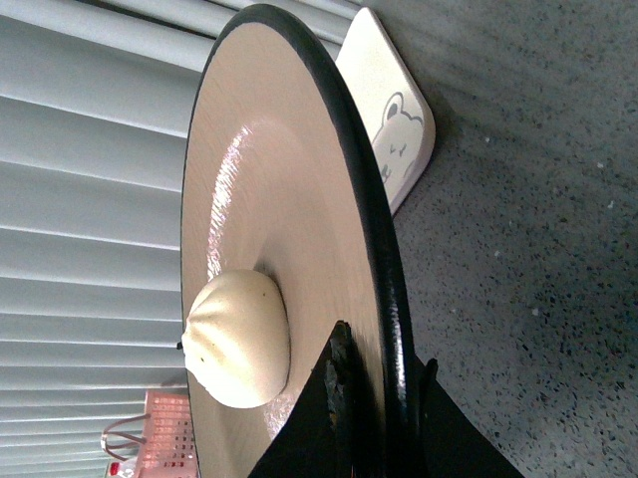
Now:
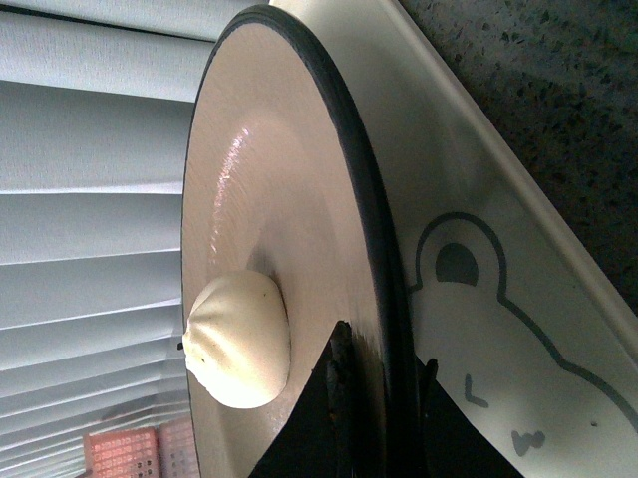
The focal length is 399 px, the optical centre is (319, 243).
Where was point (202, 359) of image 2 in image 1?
moved
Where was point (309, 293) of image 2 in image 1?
moved
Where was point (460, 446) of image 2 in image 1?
on the gripper
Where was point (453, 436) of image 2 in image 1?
on the gripper
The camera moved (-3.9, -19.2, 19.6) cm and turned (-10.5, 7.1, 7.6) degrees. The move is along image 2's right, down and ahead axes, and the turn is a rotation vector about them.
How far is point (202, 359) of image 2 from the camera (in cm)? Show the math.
Same point in image 1: it moved, so can't triangulate
Depth ≈ 15.2 cm
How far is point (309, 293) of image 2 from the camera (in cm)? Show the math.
Same point in image 1: it moved, so can't triangulate
Depth ≈ 14.1 cm
